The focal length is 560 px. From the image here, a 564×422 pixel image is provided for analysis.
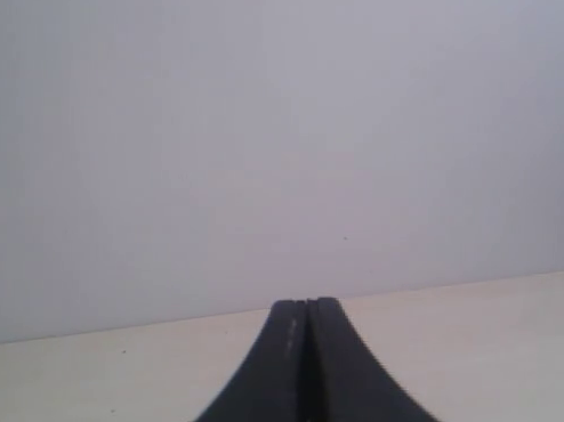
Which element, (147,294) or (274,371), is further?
(147,294)

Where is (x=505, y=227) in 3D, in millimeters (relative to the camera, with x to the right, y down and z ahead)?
(278, 20, 698)

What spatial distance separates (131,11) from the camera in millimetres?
577

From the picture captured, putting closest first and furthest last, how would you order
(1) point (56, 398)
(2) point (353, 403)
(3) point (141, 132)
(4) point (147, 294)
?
(2) point (353, 403) → (1) point (56, 398) → (3) point (141, 132) → (4) point (147, 294)

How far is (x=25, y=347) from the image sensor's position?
0.681 m

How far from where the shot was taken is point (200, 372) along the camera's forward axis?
23.22 inches

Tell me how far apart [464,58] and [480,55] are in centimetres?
1.8

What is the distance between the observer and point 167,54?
599 millimetres

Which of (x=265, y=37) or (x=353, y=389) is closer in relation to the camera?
(x=353, y=389)

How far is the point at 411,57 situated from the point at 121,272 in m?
0.422

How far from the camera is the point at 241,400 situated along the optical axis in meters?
0.081

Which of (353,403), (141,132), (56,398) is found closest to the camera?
(353,403)

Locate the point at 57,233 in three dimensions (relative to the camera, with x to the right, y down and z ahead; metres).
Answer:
(-0.263, 0.026, 0.674)

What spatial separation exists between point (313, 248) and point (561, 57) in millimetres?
358

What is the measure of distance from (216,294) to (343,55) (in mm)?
327

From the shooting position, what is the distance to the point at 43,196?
0.661 m

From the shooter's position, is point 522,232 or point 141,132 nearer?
point 141,132

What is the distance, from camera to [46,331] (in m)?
0.708

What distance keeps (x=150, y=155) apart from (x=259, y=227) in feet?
0.505

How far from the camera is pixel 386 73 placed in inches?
24.33

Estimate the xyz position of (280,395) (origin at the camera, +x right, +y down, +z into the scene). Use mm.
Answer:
(0, 26, 82)

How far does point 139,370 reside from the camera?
606 mm

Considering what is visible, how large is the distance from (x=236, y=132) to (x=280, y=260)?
0.168m
